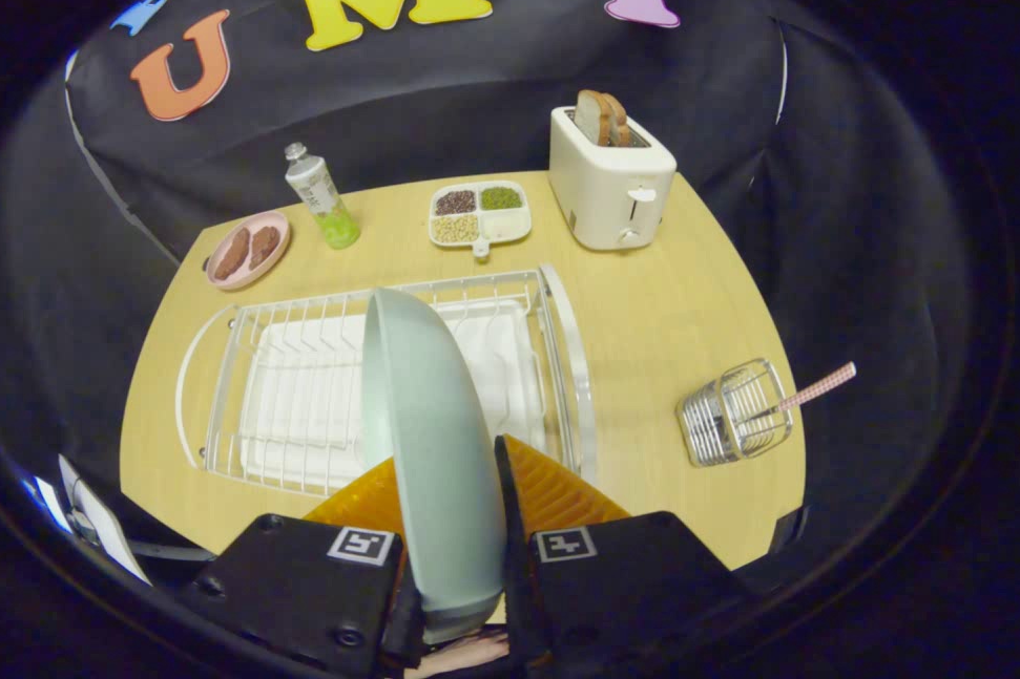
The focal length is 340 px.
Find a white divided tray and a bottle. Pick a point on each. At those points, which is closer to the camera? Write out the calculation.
White divided tray: pixel (480, 213), depth ≈ 55.6 cm
Bottle: pixel (320, 197), depth ≈ 44.2 cm
Depths: 44.2 < 55.6
Closer to the camera: bottle
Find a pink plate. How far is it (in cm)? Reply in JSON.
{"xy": [248, 251], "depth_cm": 57.4}
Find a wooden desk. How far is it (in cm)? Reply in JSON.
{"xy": [650, 322], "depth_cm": 39.9}
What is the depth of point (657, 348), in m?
0.373
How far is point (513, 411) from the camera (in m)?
0.348
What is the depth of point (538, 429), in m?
0.327
